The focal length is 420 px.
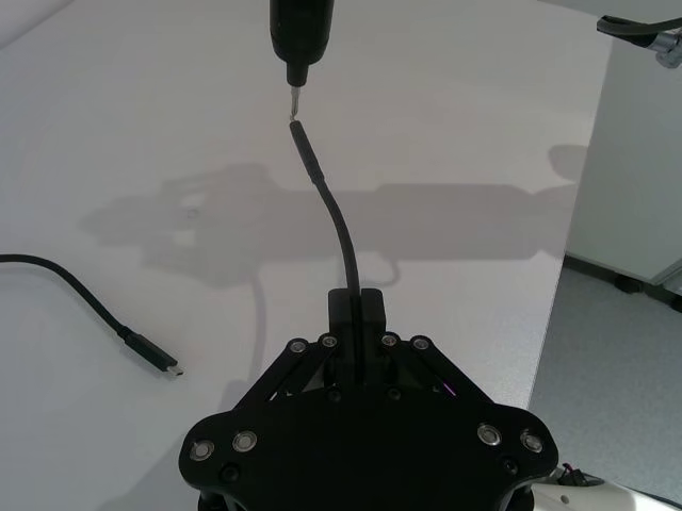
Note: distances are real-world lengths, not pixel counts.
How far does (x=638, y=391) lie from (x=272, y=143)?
1139 mm

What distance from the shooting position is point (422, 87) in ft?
1.224

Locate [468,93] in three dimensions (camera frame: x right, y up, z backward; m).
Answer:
(0.110, 0.137, -0.368)

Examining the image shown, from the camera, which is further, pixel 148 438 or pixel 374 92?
pixel 374 92

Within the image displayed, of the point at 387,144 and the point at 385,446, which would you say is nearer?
the point at 385,446

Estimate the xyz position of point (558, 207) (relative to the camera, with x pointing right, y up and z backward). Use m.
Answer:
(0.156, 0.030, -0.302)

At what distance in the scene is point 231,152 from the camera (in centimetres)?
33.5

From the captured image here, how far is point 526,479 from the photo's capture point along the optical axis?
97mm

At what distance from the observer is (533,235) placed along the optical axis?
0.290 m

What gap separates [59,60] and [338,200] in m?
0.318

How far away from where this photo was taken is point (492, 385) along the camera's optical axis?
23.7 cm

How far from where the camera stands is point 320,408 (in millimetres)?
114

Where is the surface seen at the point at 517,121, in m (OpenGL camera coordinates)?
(0.145, 0.106, -0.348)

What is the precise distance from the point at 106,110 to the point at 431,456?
38.4 centimetres

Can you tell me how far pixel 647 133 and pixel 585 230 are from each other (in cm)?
31.6

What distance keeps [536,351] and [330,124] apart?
0.759 feet

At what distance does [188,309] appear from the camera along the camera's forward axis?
0.265 m

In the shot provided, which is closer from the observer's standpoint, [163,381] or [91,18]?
[163,381]

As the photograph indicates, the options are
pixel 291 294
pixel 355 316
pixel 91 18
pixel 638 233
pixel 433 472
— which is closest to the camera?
pixel 433 472

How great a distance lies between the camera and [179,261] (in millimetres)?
283

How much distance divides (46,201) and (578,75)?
456mm

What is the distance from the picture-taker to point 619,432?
3.215ft

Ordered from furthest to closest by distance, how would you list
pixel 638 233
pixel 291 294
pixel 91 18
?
1. pixel 638 233
2. pixel 91 18
3. pixel 291 294
